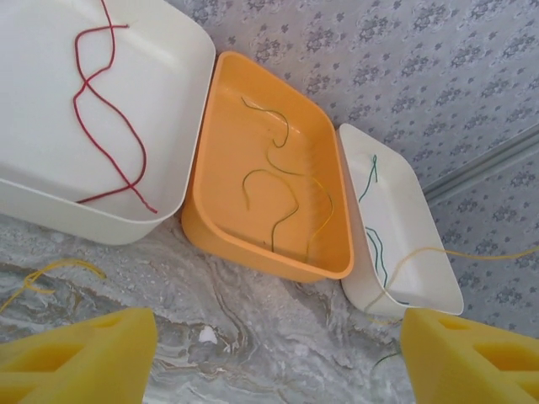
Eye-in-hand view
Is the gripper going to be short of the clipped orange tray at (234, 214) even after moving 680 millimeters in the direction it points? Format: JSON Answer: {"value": false}
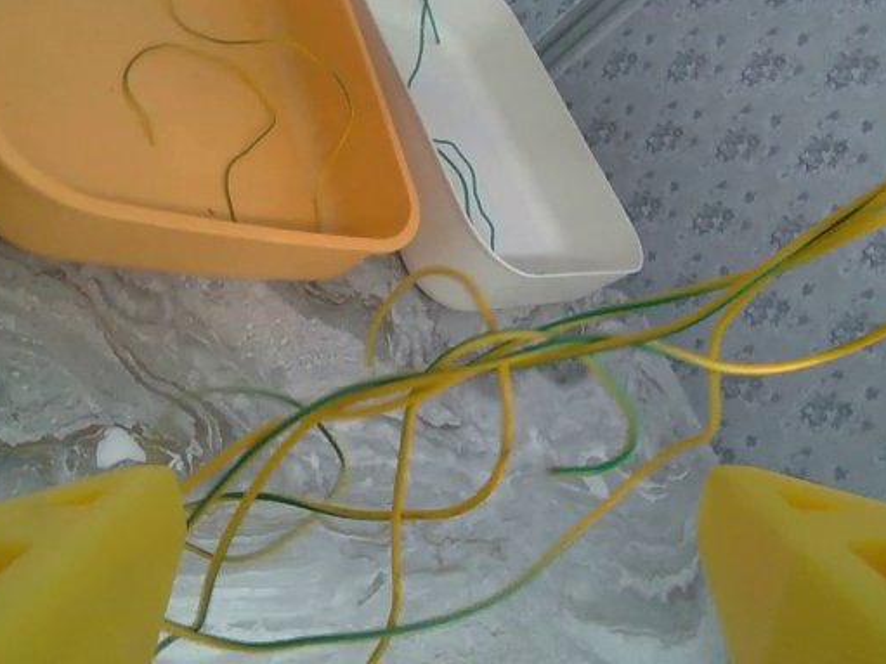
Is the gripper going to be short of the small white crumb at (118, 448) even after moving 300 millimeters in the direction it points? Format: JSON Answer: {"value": false}
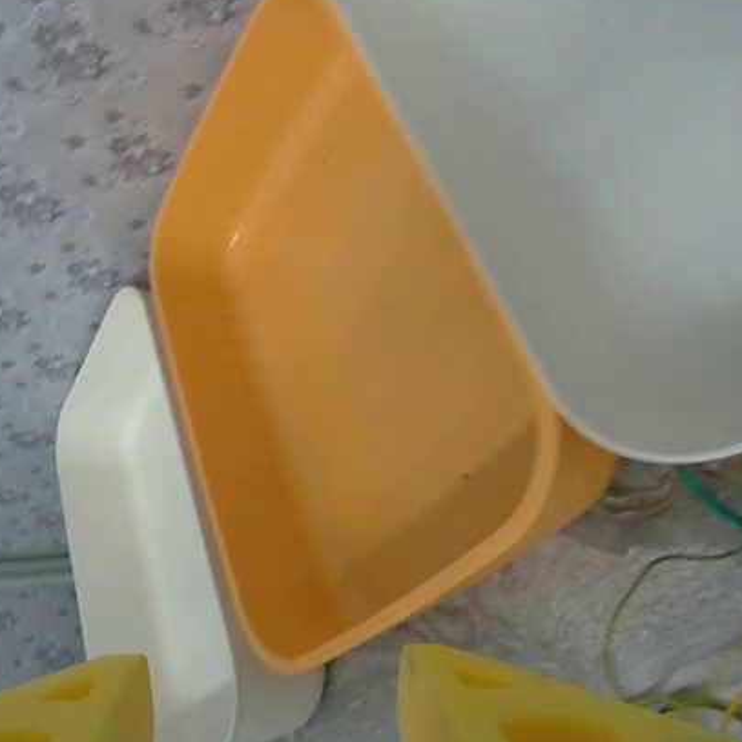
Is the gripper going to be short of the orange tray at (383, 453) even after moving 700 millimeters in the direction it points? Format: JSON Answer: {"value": false}
